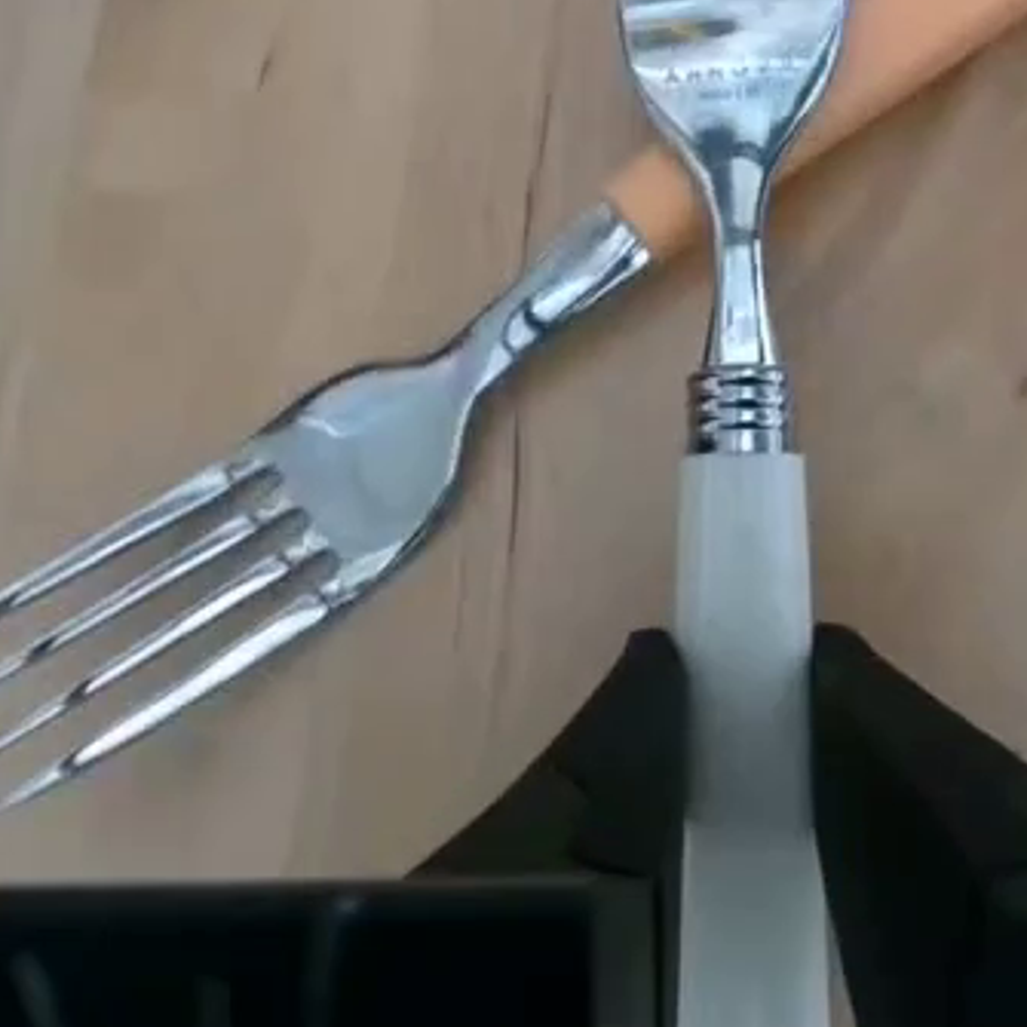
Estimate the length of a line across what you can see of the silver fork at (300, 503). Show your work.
True size ≈ 2.1 cm
Edges: (257, 436), (361, 598)
Size in pixels = √((361 - 257)² + (598 - 436)²) = 193 px
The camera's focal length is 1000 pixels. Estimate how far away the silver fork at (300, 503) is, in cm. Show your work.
Distance from the camera = focal length × true size / size in pixels = 1000 × 2.1 / 193 = 10.9 cm
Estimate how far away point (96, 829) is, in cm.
11.0
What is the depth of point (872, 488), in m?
0.103
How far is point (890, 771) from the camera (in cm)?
7.8
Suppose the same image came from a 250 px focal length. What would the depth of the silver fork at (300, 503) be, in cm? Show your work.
Distance from the camera = focal length × true size / size in pixels = 250 × 2.1 / 193 = 2.7 cm
